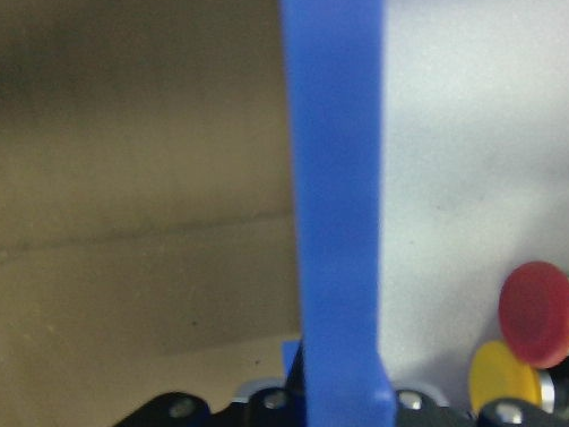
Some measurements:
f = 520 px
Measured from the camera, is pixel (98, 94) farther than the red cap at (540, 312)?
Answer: No
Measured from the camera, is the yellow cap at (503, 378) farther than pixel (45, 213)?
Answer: Yes
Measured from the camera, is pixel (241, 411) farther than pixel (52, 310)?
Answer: No
